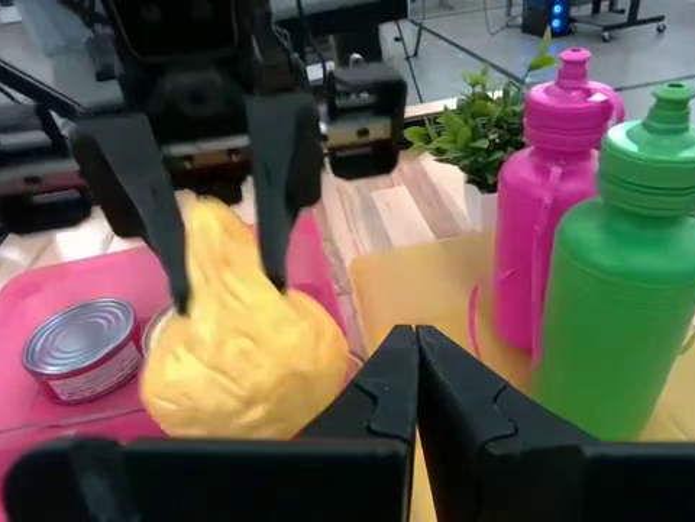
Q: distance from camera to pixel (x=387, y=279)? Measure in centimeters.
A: 36.3 cm from the camera.
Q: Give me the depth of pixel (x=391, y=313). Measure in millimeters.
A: Approximately 382 mm.
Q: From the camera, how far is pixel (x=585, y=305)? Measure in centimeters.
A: Its depth is about 22.8 cm.
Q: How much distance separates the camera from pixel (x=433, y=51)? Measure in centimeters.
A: Roughly 425.0 cm.
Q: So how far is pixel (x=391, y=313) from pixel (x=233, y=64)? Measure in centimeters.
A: The distance is about 23.4 cm.
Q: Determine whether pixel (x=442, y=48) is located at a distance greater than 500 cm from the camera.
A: Nope
